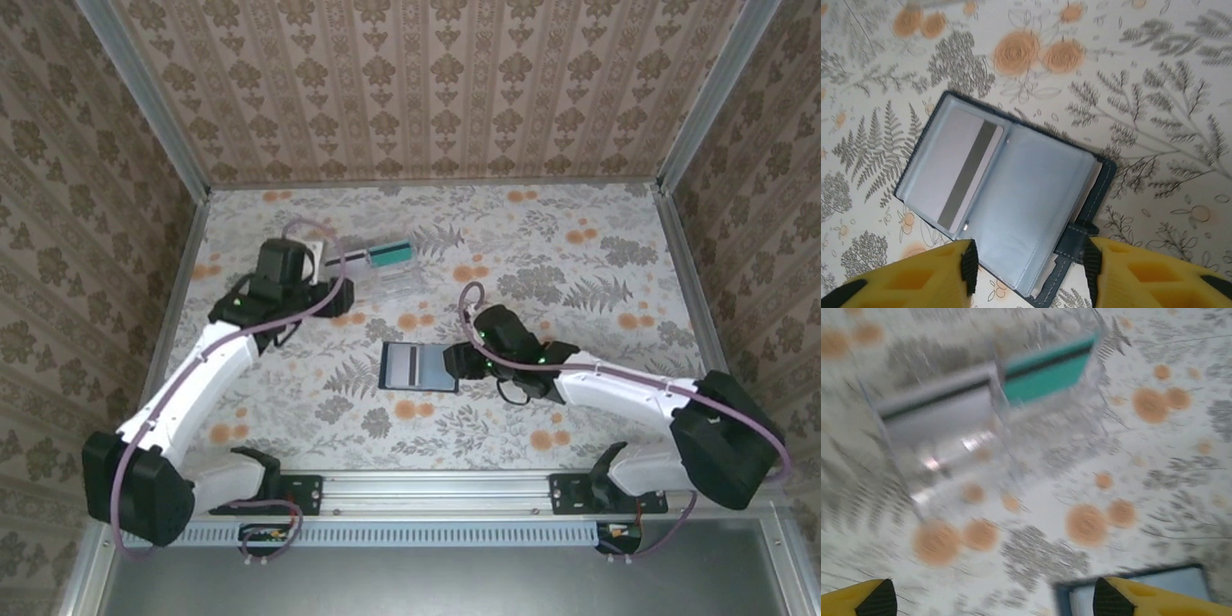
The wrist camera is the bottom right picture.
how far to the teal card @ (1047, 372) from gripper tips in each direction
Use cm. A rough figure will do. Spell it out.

Five centimetres right, then five centimetres up, then nineteen centimetres forward.

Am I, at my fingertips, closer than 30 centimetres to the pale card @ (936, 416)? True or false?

True.

